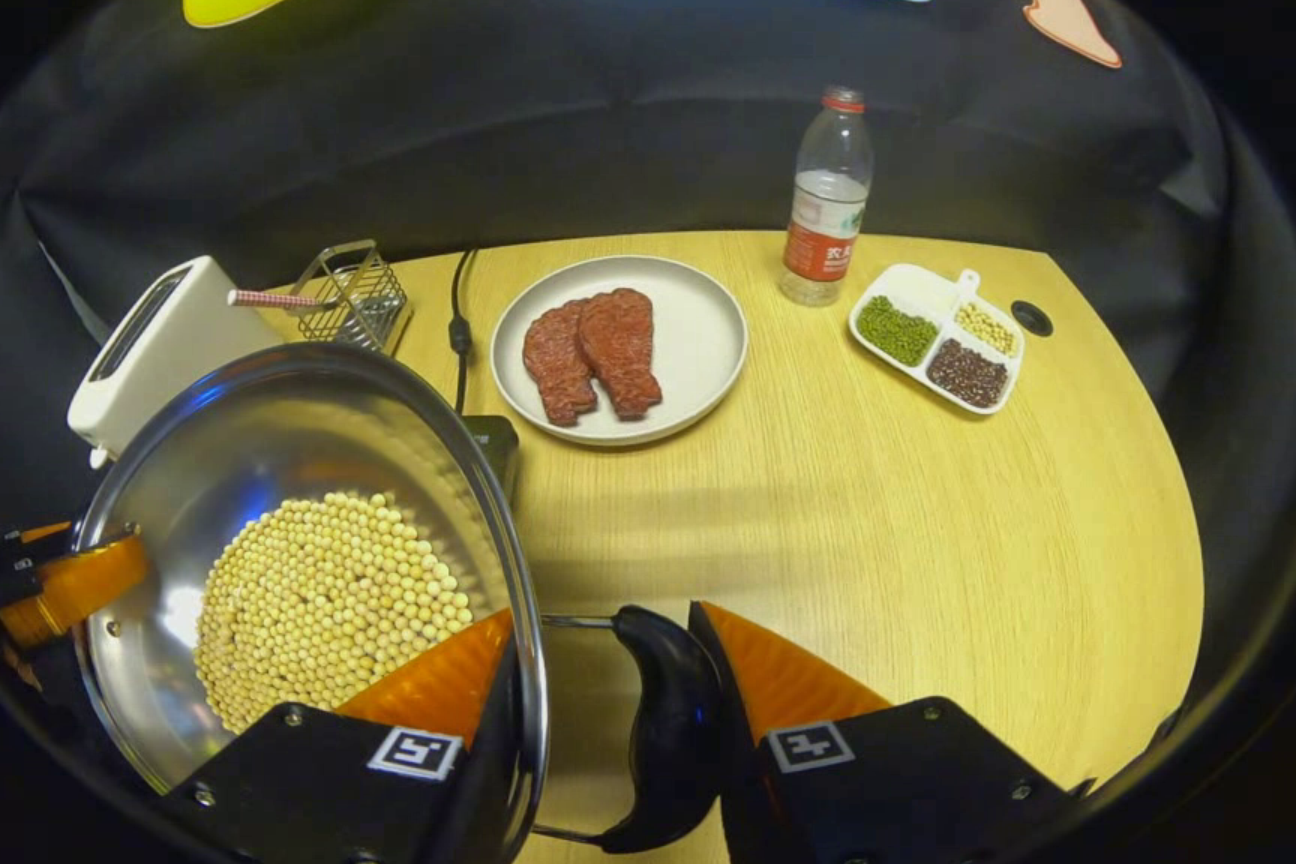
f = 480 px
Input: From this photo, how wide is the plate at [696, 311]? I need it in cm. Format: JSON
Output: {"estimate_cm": 20.8}
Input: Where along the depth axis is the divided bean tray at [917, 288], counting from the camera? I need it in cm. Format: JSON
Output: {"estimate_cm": 37.8}
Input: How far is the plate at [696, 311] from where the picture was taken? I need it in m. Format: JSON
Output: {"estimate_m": 0.409}
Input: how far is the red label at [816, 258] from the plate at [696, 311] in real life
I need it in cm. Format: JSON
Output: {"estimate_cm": 11.9}
